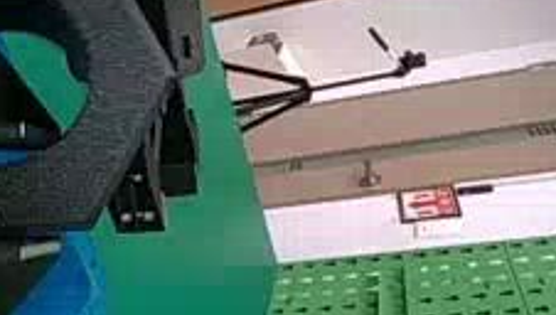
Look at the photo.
<question>How far away from the viewer does the spot at [453, 163] sit? Round it.</question>
<answer>1.7 m.</answer>
<question>How far away does the spot at [188, 252] sit from the point where this was shot? Round it.</question>
<answer>0.8 m.</answer>
<question>Find the distance between the spot at [271, 52] and the camera. Round it.</question>
<answer>2.7 m.</answer>
<question>Is the spot at [262, 227] more distant from the camera than 2 m?</question>
<answer>No.</answer>
<question>Need the camera-distance difference: the spot at [252, 47] minus the spot at [136, 183]. Round it.</question>
<answer>2.6 m.</answer>
<question>Quick one: depth of the spot at [485, 205]? Round it.</question>
<answer>1.5 m.</answer>
